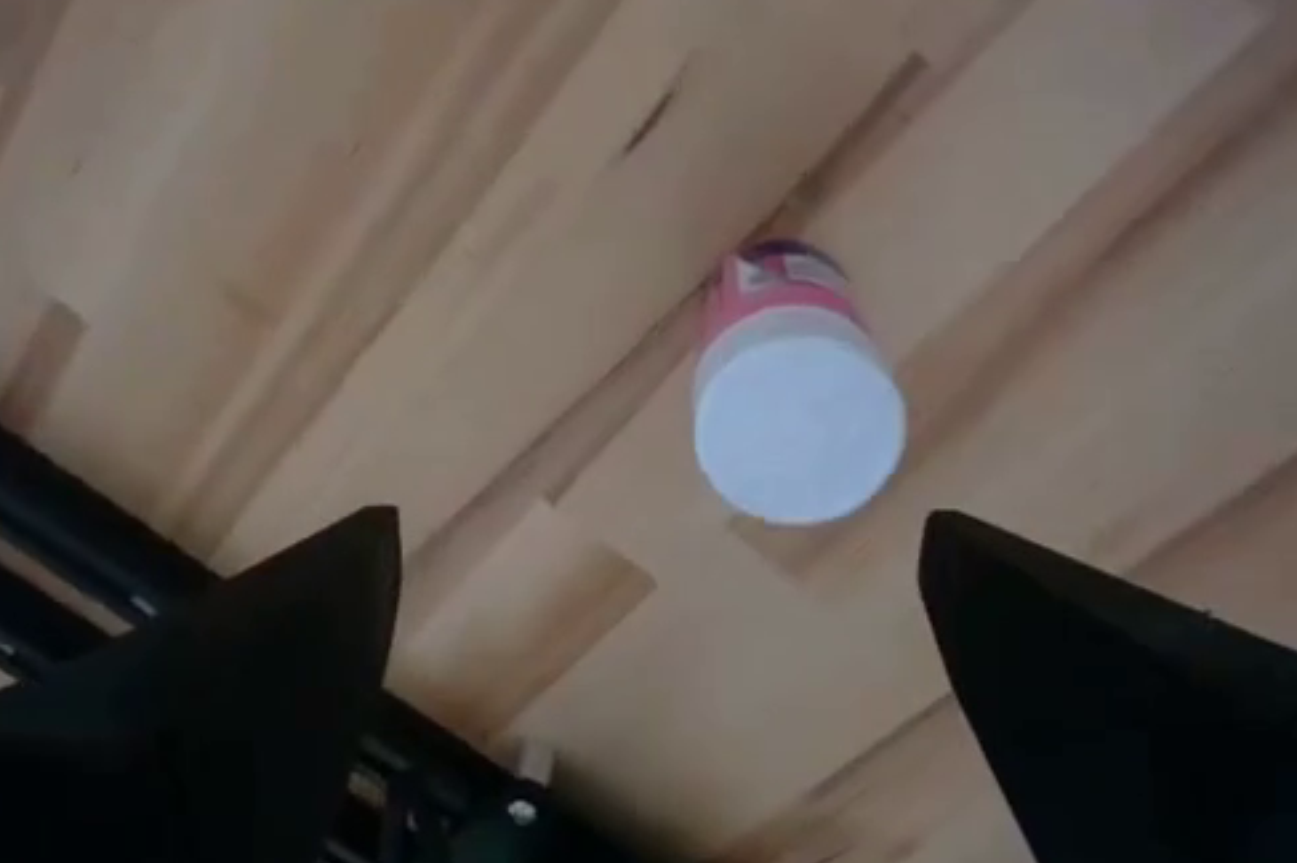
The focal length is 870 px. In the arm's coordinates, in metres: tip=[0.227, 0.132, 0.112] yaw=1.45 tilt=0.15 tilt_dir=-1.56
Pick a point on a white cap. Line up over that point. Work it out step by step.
White cap: pixel (797, 398)
Going straight down, the gripper lands at: (699, 414)
Offset right in the image ≈ 0.018 m
Offset up in the image ≈ 0.003 m
Image right, in the arm's axes = (cos(yaw), sin(yaw)) = (cos(1.45), sin(1.45)) = (0.121, 0.993)
Image up, in the arm's axes = (-sin(yaw), cos(yaw)) = (-0.993, 0.121)
Move = offset right * image right + offset up * image up = 0.018 * (0.121, 0.993) + 0.003 * (-0.993, 0.121) = (-0.001, 0.018) m
Goal = tip + move = (0.227, 0.132) + (-0.001, 0.018) = (0.226, 0.150) m
Length of the move = sqrt((-0.001)^2 + 0.018^2) = 0.018 m
Lined up before moving (within 0.02 m)? 0.018 < 0.02, so yes
